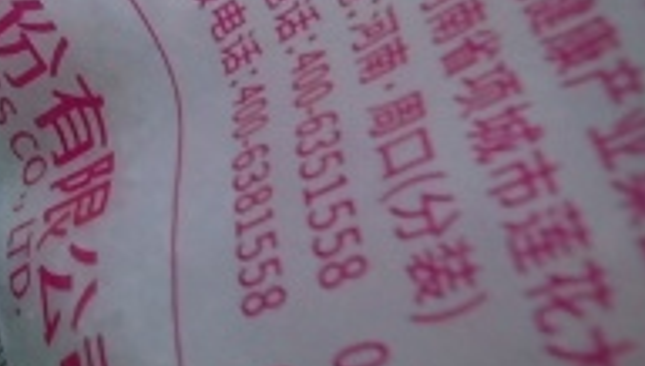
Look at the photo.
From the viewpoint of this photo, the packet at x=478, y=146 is 5 centimetres away.
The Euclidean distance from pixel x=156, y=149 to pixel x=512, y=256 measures 3 centimetres.
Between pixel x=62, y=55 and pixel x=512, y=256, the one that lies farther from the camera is pixel x=62, y=55.
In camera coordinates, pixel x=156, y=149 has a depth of 7 centimetres.
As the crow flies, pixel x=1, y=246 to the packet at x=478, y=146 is 5 centimetres.
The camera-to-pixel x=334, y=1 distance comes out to 6 centimetres.
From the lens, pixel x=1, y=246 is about 7 centimetres away.
